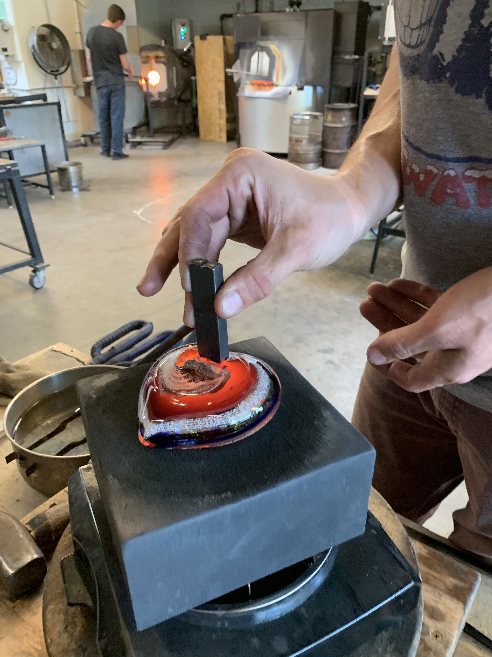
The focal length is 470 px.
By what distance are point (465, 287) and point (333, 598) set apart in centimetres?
38

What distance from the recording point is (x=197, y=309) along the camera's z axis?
53 centimetres

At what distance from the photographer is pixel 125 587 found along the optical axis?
489 mm

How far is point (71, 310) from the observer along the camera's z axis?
7.96ft

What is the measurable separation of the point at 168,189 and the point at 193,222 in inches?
157

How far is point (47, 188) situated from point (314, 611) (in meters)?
4.49

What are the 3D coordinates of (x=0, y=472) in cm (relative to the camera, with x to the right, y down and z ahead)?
(-54, 32, 103)

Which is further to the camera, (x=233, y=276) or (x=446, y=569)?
(x=446, y=569)

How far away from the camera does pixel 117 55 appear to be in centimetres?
511

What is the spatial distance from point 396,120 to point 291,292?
6.04ft

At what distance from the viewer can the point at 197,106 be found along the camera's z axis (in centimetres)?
676

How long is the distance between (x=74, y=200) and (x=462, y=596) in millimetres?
4157

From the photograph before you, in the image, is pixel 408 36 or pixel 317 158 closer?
pixel 408 36

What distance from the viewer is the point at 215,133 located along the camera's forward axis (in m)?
6.54

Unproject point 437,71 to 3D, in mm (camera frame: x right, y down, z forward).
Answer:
(246, -330, 600)

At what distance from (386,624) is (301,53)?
17.1 ft

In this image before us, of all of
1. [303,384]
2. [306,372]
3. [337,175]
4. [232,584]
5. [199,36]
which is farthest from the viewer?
[199,36]

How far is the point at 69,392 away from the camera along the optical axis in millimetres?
1146

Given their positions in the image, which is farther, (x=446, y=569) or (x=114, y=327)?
(x=114, y=327)

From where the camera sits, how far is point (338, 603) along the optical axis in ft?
1.64

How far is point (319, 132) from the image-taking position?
460 centimetres

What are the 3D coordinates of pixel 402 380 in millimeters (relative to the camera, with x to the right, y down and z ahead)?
(224, 74, 669)

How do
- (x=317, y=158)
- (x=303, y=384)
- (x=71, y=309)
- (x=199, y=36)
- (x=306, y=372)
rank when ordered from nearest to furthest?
(x=303, y=384) < (x=306, y=372) < (x=71, y=309) < (x=317, y=158) < (x=199, y=36)
